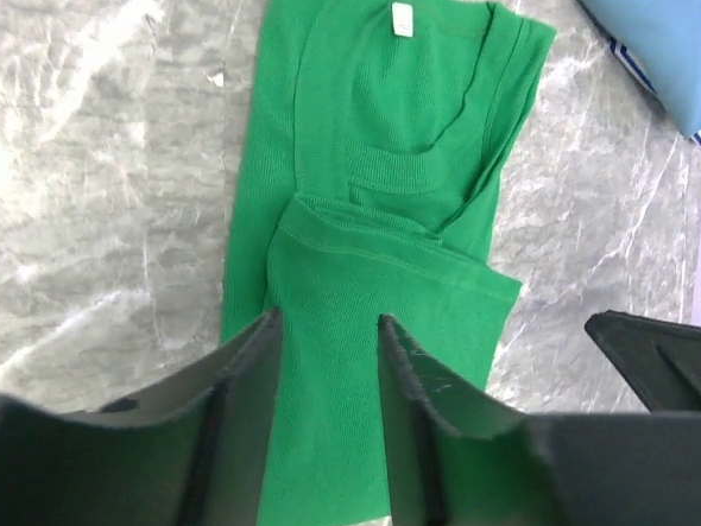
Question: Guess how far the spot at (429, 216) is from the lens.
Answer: 29.6 cm

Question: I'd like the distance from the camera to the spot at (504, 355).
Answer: 37.0 cm

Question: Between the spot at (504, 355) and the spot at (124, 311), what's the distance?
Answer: 28.2 cm

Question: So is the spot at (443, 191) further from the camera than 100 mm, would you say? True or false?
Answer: true

